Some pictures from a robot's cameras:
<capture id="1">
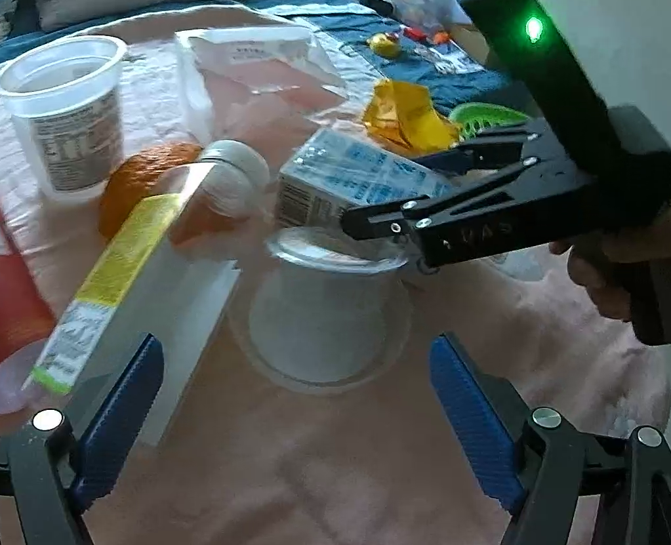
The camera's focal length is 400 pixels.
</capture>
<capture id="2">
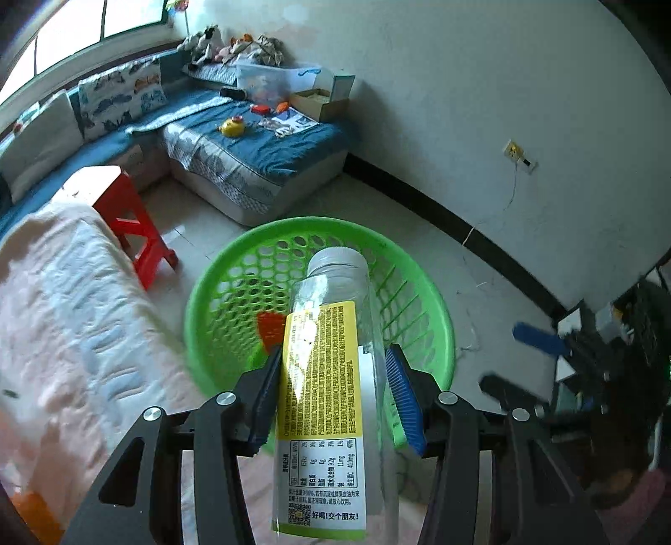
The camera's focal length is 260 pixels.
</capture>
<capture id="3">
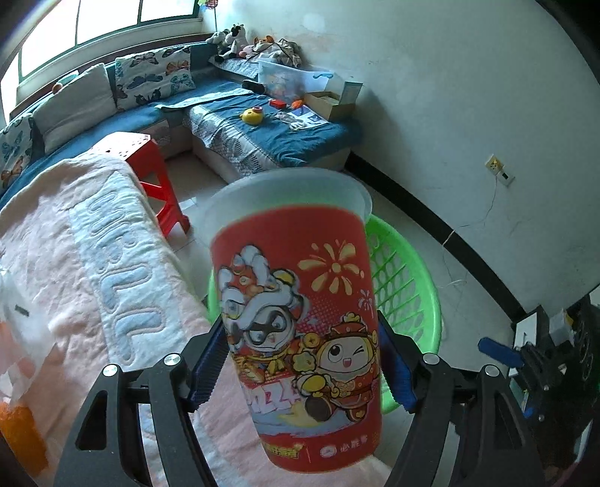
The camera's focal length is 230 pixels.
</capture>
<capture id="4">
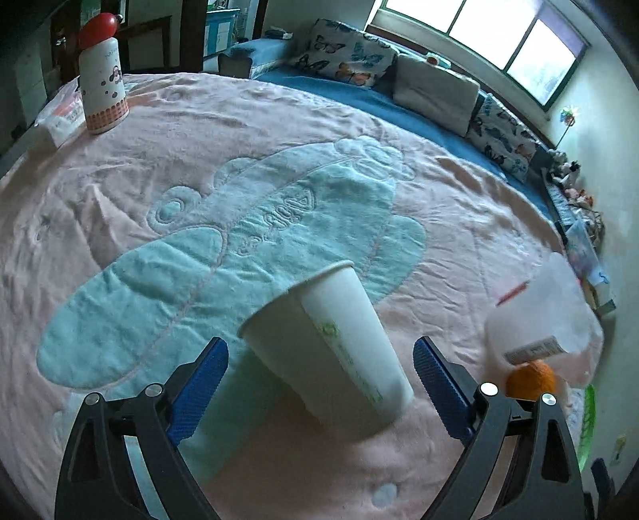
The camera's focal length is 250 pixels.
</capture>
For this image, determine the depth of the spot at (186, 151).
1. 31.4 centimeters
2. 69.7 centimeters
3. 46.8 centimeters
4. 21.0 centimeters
4. 21.0 centimeters

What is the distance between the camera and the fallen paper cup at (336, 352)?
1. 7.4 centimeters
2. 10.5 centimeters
2. 10.5 centimeters

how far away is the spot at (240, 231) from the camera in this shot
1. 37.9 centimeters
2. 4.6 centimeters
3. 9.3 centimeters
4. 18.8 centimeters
4. 18.8 centimeters

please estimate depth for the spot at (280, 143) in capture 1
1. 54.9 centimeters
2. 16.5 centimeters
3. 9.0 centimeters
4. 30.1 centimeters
4. 30.1 centimeters

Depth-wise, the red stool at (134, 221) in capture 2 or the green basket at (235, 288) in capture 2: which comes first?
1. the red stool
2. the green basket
2. the green basket

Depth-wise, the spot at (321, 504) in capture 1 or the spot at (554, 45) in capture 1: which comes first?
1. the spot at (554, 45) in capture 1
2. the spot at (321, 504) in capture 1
1. the spot at (554, 45) in capture 1

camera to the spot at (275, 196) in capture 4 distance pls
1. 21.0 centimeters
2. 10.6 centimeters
1. 21.0 centimeters

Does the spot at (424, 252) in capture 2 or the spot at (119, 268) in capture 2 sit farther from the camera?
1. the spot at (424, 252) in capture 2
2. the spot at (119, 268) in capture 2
1. the spot at (424, 252) in capture 2

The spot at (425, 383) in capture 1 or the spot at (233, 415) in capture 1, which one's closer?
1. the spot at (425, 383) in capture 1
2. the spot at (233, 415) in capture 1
2. the spot at (233, 415) in capture 1

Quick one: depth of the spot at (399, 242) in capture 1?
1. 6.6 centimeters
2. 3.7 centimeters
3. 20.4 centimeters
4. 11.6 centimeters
3. 20.4 centimeters

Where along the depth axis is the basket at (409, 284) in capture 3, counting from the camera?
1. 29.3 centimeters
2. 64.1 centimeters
1. 29.3 centimeters

